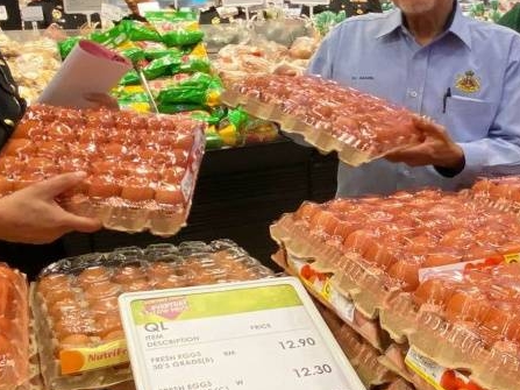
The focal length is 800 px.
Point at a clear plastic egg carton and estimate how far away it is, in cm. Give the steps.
Location: (94, 305)
Endpoints: (38, 352), (227, 240)
Span in pixels = sqrt((227 - 38)**2 + (352 - 240)**2) = 220 px
Real span ~ 30.1 cm
Depth = focal length * real span / span in pixels = 800 * 30.1 / 220 = 109.5 cm
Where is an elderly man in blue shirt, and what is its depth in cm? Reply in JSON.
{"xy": [436, 64], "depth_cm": 169.5}
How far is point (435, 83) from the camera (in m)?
1.69
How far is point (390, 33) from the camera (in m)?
1.74
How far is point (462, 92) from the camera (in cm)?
165.9
